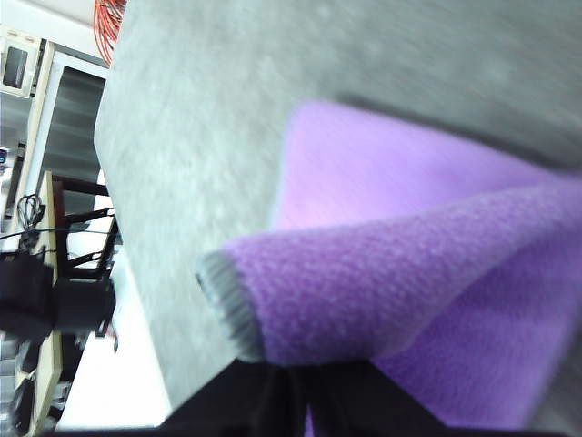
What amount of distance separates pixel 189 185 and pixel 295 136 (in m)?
0.19

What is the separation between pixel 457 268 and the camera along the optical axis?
96 millimetres

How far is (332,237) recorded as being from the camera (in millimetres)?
91

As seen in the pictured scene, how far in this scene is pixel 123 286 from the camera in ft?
1.56

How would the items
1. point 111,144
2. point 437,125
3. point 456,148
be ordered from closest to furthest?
point 456,148, point 437,125, point 111,144

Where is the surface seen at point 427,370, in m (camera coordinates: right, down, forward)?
(0.038, 0.045, 0.121)

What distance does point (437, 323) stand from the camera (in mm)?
122

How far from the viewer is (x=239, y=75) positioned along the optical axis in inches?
12.37

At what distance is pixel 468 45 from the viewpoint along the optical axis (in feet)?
0.52

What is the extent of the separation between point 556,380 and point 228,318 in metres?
0.10

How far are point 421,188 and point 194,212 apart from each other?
0.773ft

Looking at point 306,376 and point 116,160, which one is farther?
point 116,160

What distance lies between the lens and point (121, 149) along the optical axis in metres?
0.58

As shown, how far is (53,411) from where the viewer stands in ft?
2.68

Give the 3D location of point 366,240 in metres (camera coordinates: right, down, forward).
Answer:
(0.015, 0.005, 0.091)

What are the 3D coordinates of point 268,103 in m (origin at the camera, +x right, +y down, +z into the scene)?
(-0.020, -0.076, 0.274)

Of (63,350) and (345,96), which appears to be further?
(63,350)

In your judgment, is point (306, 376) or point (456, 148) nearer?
point (306, 376)

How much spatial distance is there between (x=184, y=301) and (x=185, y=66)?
0.766 ft

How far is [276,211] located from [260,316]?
143 millimetres

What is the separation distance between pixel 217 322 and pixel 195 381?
0.05 m

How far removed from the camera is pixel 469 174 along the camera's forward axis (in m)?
0.14

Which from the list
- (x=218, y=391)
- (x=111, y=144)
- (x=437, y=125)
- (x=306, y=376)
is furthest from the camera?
(x=111, y=144)
